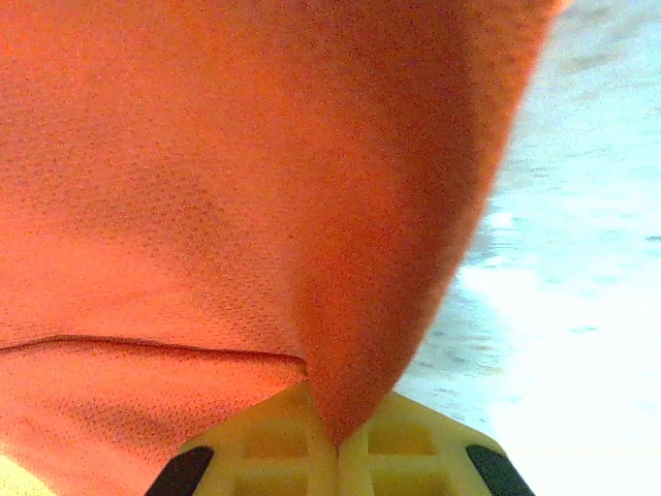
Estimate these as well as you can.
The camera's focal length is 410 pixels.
1. So how far away from us is the spot at (304, 298) in this picture, in cm? No need to be exact.
From the lens, the spot at (304, 298) is about 8 cm away.
2. Estimate how far from the lens the spot at (171, 379) is. Report lengths in cm. No need to be exact.
Measured from the camera, the spot at (171, 379) is 10 cm away.
3. Checking: how far is the spot at (44, 75) from my camera right now, in cm? No need to be exact.
The range from the camera to the spot at (44, 75) is 7 cm.
4. Which is nearest the camera out of the spot at (82, 452) and the spot at (597, 285)?
Of the two, the spot at (82, 452) and the spot at (597, 285), the one nearest the camera is the spot at (597, 285).
5. Depth to the spot at (412, 157), please. Report lengths in cm. No need to be exact.
Measured from the camera, the spot at (412, 157) is 7 cm away.
6. Check: the spot at (225, 205) nearer than 20 cm to camera? Reply YES or NO.
YES
7. Tell me how far it is between the spot at (44, 75) and the spot at (304, 298). Report lengths in cm. No need to be exact.
From the spot at (44, 75) to the spot at (304, 298) it is 6 cm.
